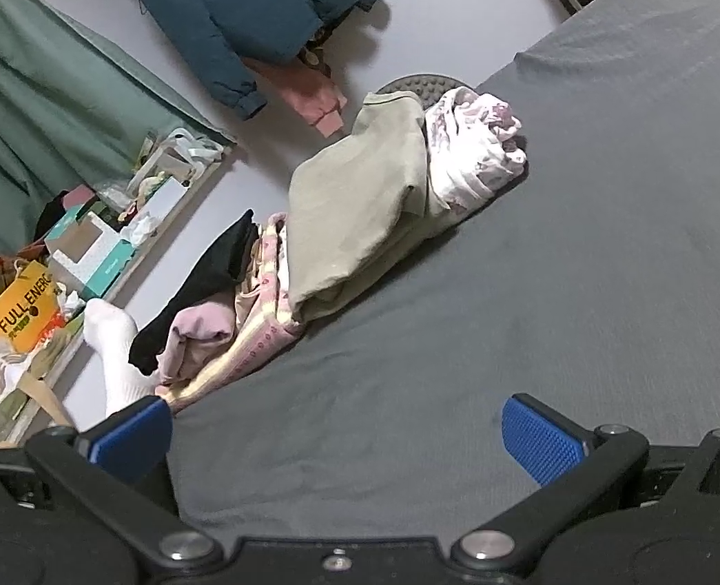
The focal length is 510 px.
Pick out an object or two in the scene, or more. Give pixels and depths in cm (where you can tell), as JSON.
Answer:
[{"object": "grey bed", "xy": [638, 213], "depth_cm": 23.6}, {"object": "cluttered shelf", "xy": [52, 282]}]

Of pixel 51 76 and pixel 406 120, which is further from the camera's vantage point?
pixel 51 76

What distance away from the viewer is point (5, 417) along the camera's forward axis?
2.249 ft

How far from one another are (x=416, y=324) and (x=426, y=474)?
11.5 cm

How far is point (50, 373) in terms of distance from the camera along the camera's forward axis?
29.84 inches

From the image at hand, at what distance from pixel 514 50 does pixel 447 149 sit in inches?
54.53

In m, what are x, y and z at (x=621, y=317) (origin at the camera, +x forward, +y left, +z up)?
(0.208, -0.117, -0.012)

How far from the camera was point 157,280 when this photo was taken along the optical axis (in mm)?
1069

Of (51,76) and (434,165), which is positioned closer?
(434,165)

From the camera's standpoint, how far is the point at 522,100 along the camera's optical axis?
42.2 centimetres

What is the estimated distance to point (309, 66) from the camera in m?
1.41

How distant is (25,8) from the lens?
3.519ft

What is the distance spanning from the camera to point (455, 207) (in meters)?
0.36

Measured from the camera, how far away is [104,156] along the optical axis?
4.502 feet

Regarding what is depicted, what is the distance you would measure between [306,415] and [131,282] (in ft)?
2.63

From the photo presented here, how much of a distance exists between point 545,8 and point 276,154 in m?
0.99

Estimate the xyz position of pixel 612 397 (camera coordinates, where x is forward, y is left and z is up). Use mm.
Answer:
(188, -103, -43)

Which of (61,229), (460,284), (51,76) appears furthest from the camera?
(51,76)
